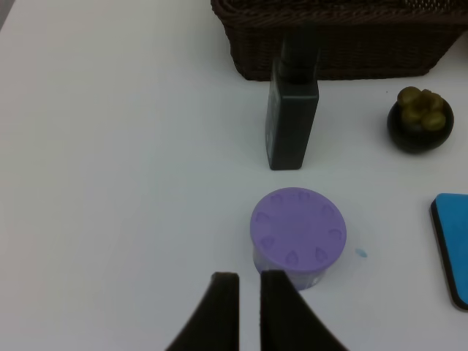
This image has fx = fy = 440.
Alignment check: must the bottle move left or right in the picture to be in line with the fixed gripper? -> left
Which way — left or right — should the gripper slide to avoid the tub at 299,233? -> left
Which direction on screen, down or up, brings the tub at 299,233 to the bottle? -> up
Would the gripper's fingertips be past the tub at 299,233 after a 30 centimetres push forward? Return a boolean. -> true
